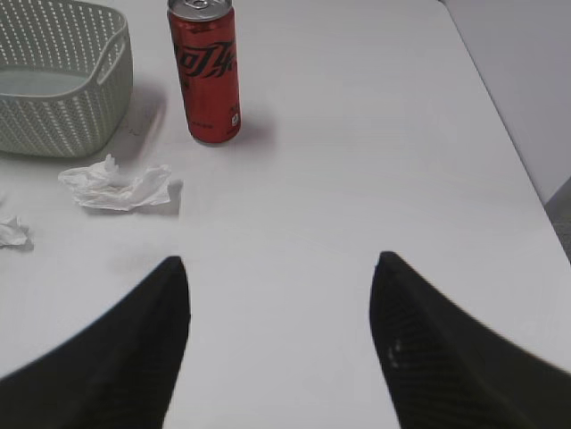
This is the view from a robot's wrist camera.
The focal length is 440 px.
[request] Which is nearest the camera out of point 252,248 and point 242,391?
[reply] Point 242,391
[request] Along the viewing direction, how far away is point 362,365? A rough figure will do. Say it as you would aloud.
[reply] Thirty-two centimetres
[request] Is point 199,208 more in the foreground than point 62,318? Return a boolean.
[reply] False
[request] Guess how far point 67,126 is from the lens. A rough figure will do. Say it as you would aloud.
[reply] Thirty-eight centimetres
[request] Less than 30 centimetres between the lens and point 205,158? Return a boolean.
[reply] False
